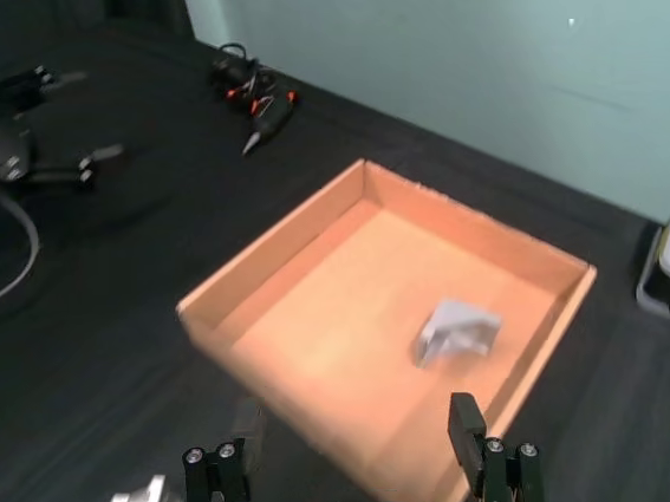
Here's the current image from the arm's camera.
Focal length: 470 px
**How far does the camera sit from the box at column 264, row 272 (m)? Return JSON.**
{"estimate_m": 0.355}

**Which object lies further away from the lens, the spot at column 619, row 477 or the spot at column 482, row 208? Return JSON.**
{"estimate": "spot at column 482, row 208"}

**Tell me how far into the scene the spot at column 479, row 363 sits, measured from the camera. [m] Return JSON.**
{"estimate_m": 0.315}

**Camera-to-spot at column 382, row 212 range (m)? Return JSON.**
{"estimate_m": 0.416}

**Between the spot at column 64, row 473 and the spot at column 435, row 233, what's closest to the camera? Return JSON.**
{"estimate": "spot at column 64, row 473"}

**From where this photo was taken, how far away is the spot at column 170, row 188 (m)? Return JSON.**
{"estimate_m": 0.442}

